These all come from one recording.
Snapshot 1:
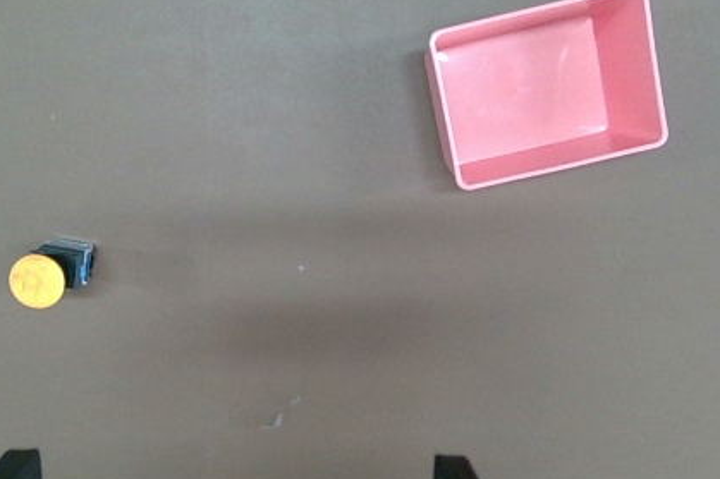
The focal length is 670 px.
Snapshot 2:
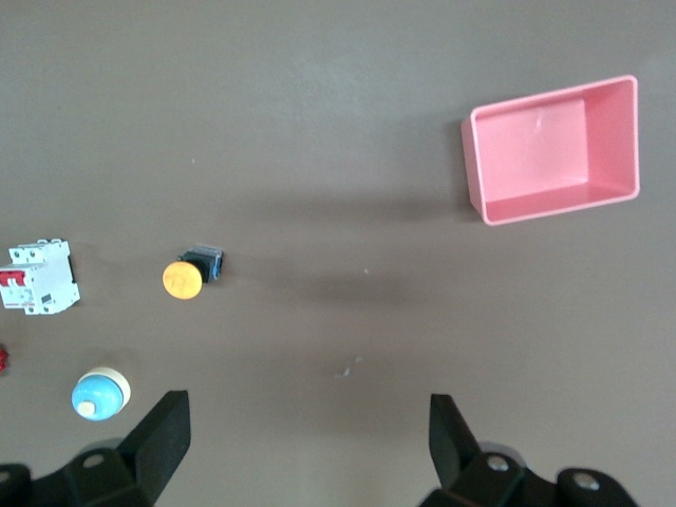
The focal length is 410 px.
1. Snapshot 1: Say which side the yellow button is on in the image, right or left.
Left.
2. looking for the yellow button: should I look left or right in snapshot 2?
Left.
